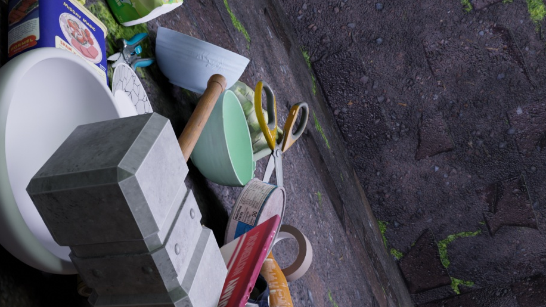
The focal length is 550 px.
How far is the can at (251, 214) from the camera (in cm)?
82.9
